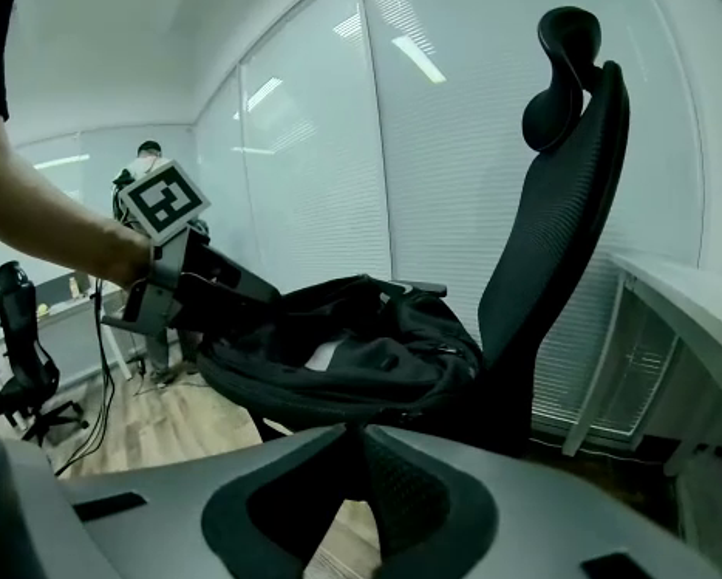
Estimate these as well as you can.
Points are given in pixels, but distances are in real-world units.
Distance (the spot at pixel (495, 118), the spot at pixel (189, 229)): 96.3 centimeters
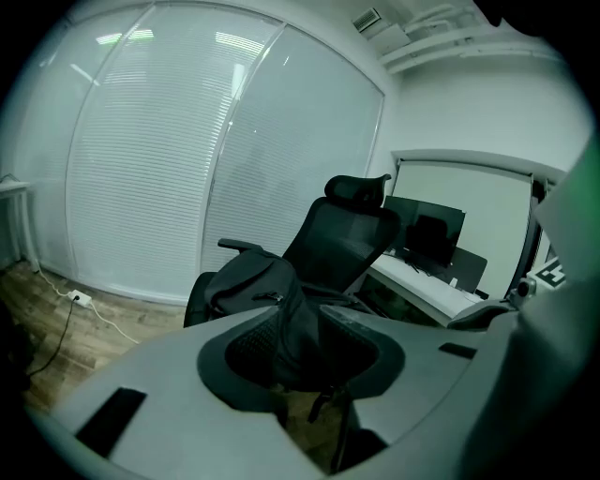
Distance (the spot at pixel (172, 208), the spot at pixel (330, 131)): 123.4 centimeters
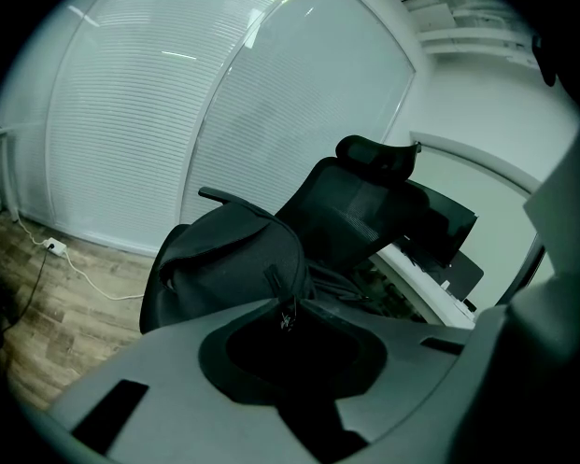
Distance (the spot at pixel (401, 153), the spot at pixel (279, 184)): 68.4 centimeters
